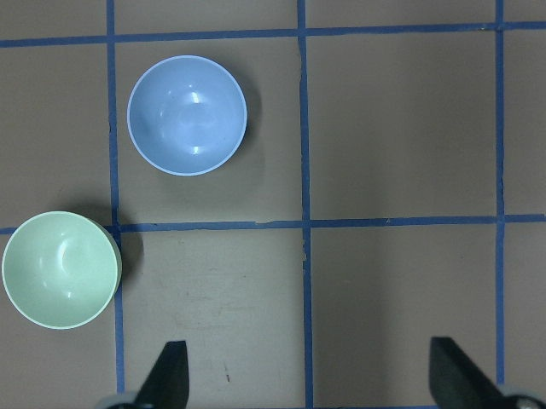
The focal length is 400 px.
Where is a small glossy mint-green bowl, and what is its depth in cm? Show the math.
Location: (61, 262)
Endpoints: (7, 243), (112, 296)
Size in pixels = √((112 − 7)² + (296 − 243)²) = 118 px
Real size ≈ 13.4 cm
Depth = focal length × real size / size in pixels = 400 × 13.4 / 118 = 45.4 cm
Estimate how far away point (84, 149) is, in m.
0.504
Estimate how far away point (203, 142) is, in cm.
49.0
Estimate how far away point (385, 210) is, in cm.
49.7
